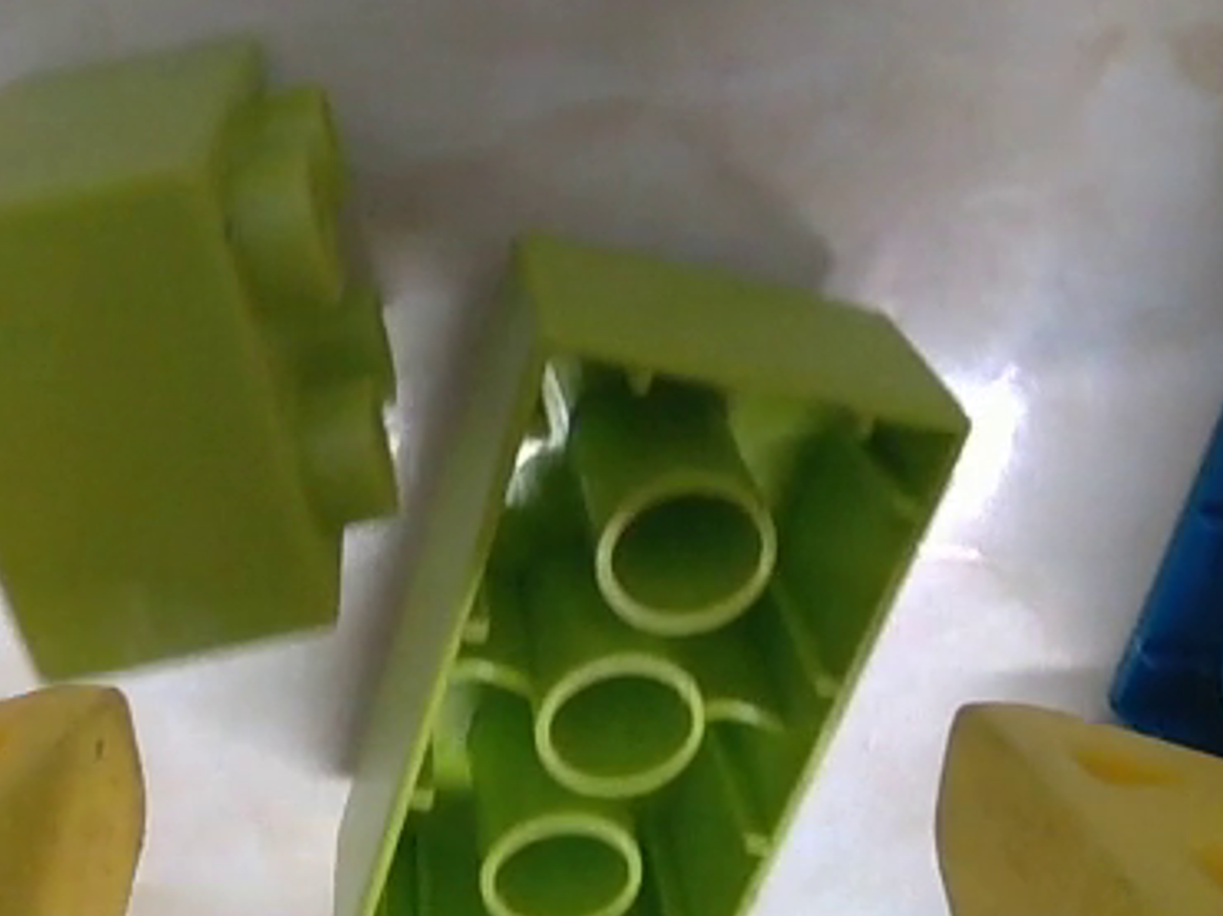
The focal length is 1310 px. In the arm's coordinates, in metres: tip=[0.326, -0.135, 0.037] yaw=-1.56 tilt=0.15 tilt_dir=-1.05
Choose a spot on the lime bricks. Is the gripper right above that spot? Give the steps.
Lime bricks: at (127, 358)
Going straight down, the gripper lands at: (535, 711)
Offset right in the picture: about -0.025 m
Offset up in the picture: about 0.035 m
Picture right, in the arm's axes = (cos(yaw), sin(yaw)) = (cos(-1.56), sin(-1.56)) = (0.011, -1.000)
Picture up, in the arm's axes = (-sin(yaw), cos(yaw)) = (1.000, 0.011)
Move = offset right * picture right + offset up * picture up = -0.025 * (0.011, -1.000) + 0.035 * (1.000, 0.011) = (0.035, 0.025) m
Goal = tip + move = (0.326, -0.135) + (0.035, 0.025) = (0.361, -0.110) m
Length of the move = sqrt(0.035^2 + 0.025^2) = 0.043 m
Lined up (within 0.02 m)? 0.043 >= 0.02, so no
